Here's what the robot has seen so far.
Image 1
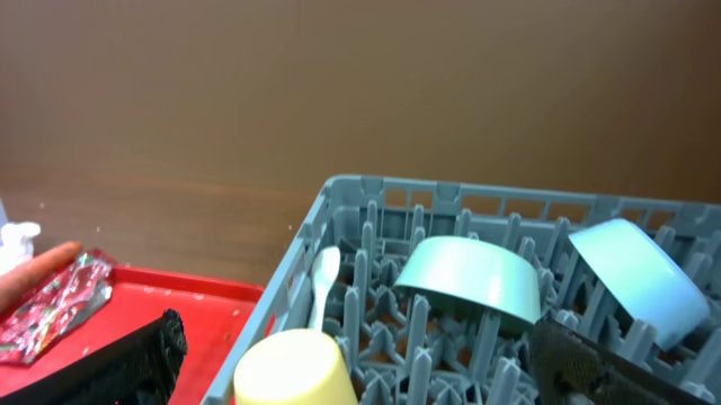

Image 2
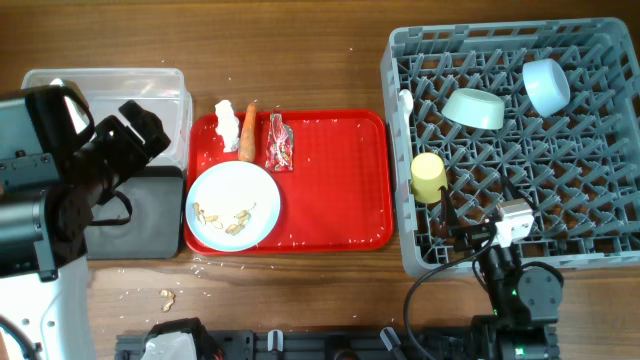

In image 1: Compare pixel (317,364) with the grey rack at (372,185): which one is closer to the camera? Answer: Pixel (317,364) sits closer.
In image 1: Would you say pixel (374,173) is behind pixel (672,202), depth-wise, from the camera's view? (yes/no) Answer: Yes
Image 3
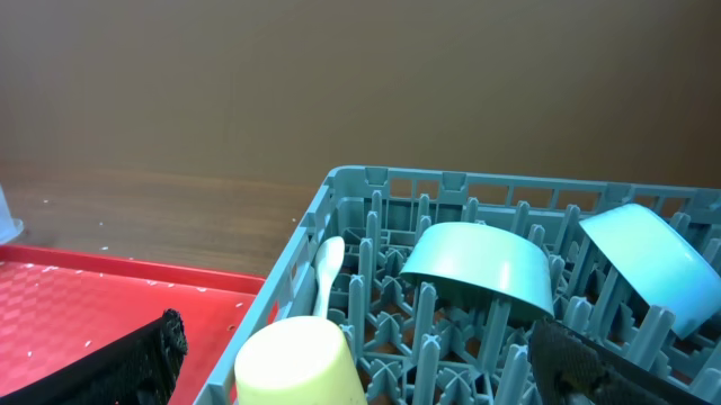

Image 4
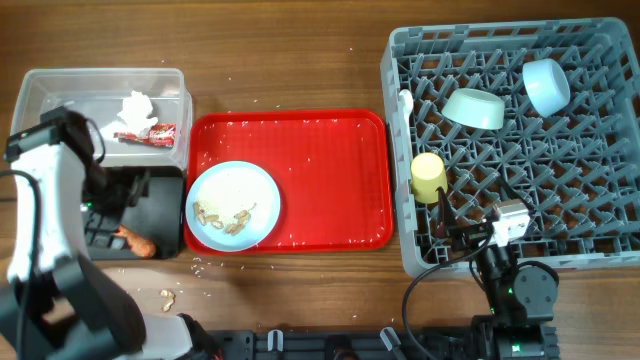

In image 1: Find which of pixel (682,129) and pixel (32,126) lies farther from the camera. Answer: My answer is pixel (32,126).
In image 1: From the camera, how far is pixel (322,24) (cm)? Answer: It's about 55.0 cm away.
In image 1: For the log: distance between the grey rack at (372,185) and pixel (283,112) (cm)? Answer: Close to 25.0 cm.
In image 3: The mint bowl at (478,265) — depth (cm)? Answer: Somewhere near 24.7 cm.
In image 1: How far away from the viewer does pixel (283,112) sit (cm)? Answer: Roughly 61.7 cm from the viewpoint.
